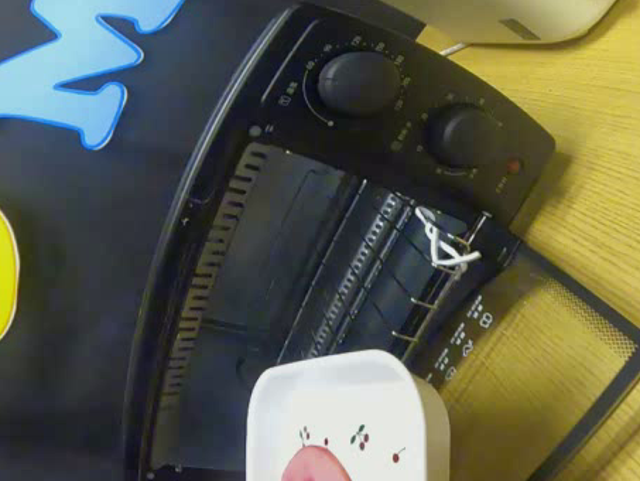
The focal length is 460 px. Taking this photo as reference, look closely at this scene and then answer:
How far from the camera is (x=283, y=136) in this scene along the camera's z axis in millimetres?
212

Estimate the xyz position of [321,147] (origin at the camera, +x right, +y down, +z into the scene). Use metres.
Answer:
(-0.001, -0.052, 0.217)

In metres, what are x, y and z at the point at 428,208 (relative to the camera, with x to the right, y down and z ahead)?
(0.057, -0.021, 0.241)

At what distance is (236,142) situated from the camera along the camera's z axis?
0.688 ft

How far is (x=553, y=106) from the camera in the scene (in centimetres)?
27.2

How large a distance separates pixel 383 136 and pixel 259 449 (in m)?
0.194

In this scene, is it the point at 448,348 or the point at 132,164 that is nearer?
the point at 448,348

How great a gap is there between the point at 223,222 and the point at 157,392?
118 millimetres

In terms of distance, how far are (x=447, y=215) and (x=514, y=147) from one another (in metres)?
0.058

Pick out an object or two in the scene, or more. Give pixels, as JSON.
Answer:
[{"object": "wire rack", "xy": [372, 268]}, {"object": "white tray", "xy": [348, 478]}, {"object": "white cord", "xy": [442, 249]}, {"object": "toaster oven", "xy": [336, 219]}]

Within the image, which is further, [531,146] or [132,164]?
[132,164]

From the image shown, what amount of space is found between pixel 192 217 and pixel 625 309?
209 mm

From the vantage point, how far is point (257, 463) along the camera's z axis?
0.216 m

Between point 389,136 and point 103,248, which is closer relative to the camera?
point 389,136

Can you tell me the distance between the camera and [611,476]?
13.6 cm

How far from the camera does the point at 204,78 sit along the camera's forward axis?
620 mm

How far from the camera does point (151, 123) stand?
62.0cm

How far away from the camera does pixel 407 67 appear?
20.6 centimetres
